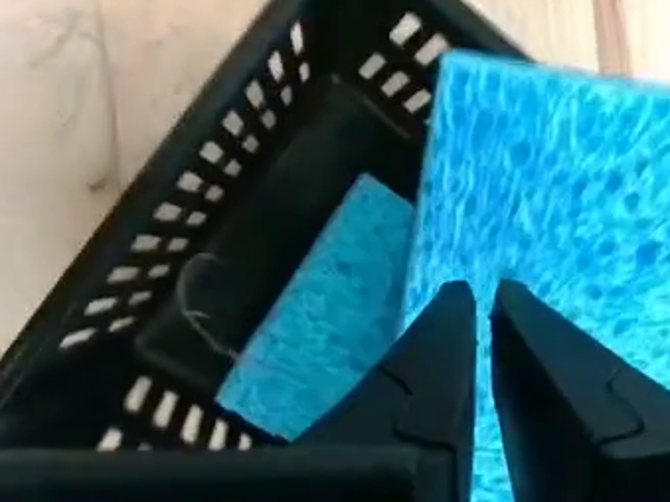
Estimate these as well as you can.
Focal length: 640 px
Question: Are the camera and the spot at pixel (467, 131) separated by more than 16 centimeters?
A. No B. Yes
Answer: A. No

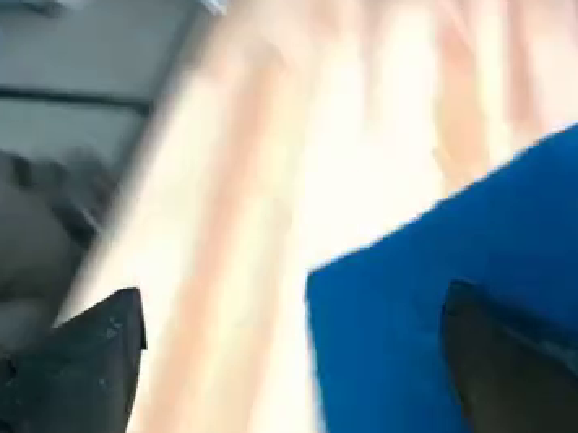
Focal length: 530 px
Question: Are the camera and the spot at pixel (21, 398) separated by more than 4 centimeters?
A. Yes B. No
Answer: A. Yes

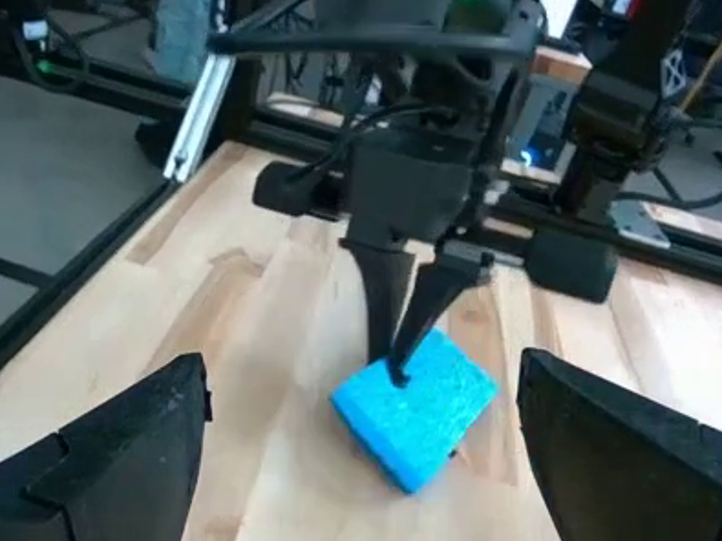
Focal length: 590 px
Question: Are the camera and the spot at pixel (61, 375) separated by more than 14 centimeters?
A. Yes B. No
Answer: A. Yes

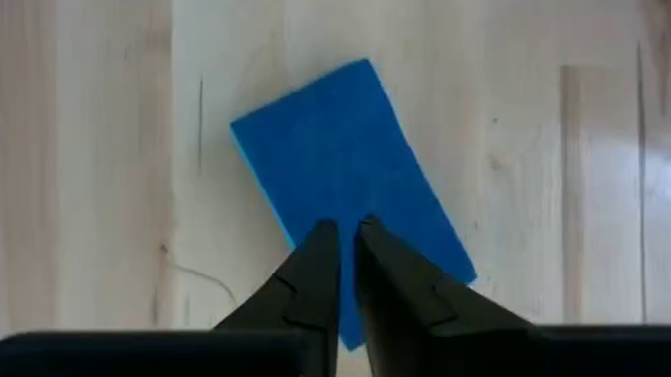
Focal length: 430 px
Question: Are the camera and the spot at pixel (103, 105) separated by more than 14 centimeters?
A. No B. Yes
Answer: B. Yes

